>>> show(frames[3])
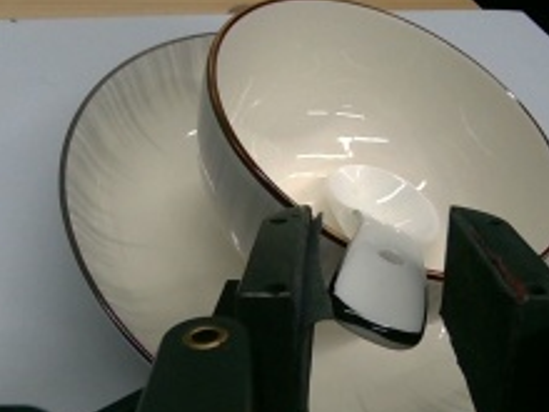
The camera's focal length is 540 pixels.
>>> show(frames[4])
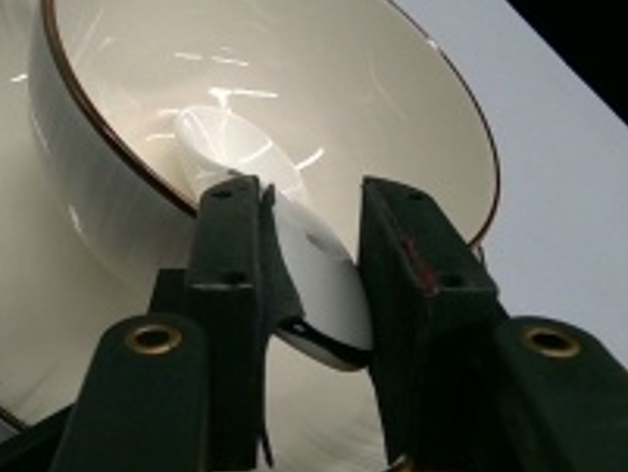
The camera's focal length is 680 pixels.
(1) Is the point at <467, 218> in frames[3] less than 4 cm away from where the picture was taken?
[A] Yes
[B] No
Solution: B
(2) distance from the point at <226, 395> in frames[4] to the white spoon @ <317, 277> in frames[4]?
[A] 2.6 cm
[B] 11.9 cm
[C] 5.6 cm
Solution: A
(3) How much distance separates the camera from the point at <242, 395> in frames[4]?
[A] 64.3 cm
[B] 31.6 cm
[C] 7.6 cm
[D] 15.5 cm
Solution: C
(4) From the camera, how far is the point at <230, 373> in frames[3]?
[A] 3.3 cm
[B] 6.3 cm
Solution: B
